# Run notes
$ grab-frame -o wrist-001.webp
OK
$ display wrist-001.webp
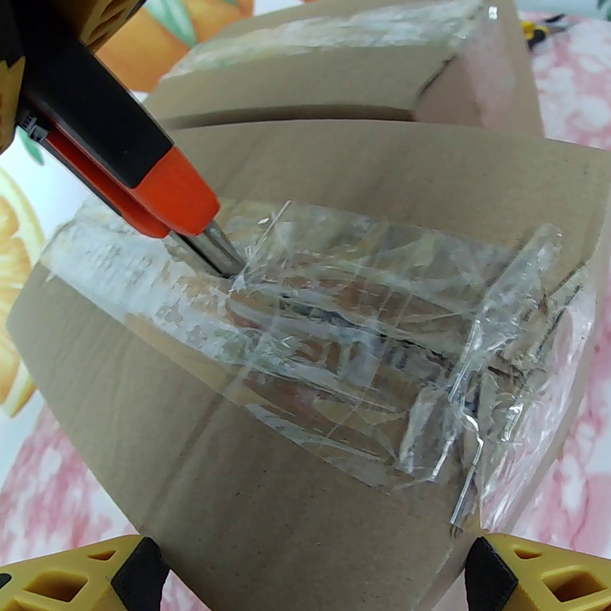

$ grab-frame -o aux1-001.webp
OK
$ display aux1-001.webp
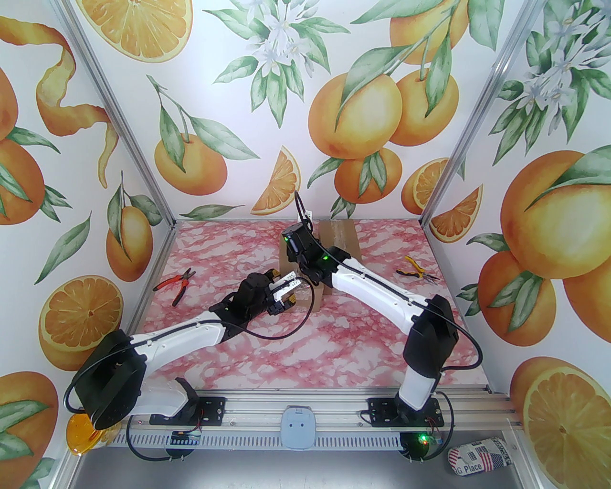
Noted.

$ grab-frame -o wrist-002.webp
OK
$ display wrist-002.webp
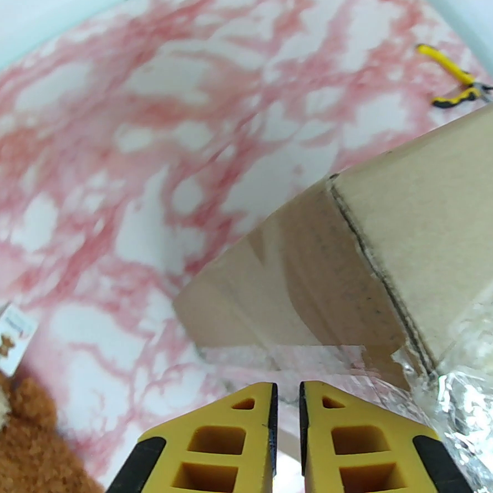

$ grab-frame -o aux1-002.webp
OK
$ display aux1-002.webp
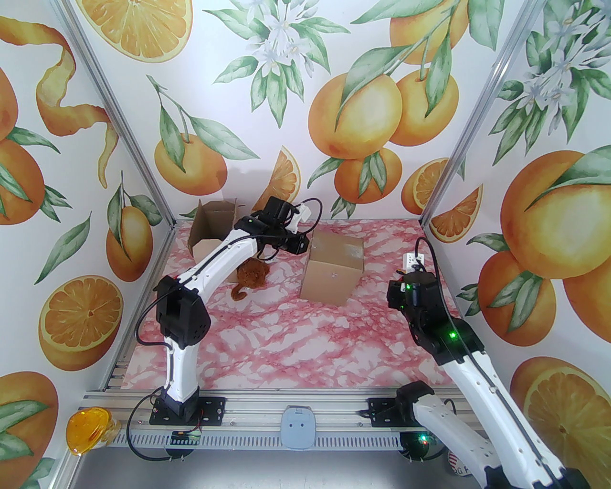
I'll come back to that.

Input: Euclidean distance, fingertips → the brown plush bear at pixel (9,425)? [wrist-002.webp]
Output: around 22.0 centimeters
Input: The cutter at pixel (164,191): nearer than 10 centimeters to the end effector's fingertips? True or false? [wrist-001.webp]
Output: true
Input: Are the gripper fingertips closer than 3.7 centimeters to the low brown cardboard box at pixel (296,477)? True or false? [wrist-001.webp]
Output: true
